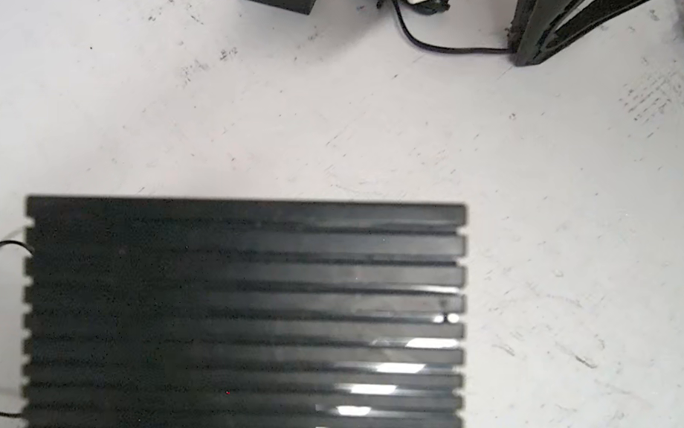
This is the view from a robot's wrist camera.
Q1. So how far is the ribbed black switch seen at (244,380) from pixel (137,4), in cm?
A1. 30.7 centimeters or so.

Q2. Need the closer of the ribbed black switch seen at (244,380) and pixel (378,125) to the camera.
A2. That's the ribbed black switch seen at (244,380).

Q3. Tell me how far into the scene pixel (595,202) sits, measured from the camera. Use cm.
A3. Estimated at 27.4 centimeters.

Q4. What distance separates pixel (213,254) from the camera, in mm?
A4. It's about 68 millimeters away.

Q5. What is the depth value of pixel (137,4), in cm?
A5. It's about 31.1 centimeters away.

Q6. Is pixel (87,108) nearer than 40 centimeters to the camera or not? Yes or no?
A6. yes

